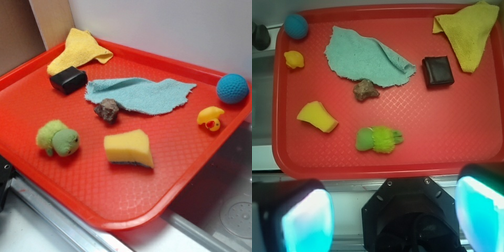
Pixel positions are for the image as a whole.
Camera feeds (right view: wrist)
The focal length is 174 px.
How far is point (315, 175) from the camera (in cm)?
27.5
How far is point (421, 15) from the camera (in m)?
0.310
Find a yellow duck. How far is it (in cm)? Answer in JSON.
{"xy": [294, 58], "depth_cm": 28.1}
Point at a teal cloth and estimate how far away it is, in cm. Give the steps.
Pixel: (364, 58)
Edge pixels: (326, 46), (411, 75)
Size in pixels = √((411 − 326)² + (75 − 46)²) = 90 px
True size ≈ 16.0 cm
Depth = focal length × true size / size in pixels = 174 × 16.0 / 90 = 30.9 cm
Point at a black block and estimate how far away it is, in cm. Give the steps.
Pixel: (439, 71)
Edge pixels: (435, 57), (440, 85)
Size in pixels = √((440 − 435)² + (85 − 57)²) = 28 px
True size ≈ 4.8 cm
Depth = focal length × true size / size in pixels = 174 × 4.8 / 28 = 29.8 cm
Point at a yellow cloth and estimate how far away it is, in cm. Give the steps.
Pixel: (469, 31)
Edge pixels: (433, 20), (486, 41)
Size in pixels = √((486 − 433)² + (41 − 20)²) = 57 px
True size ≈ 10.3 cm
Depth = focal length × true size / size in pixels = 174 × 10.3 / 57 = 31.4 cm
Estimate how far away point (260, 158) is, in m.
0.290
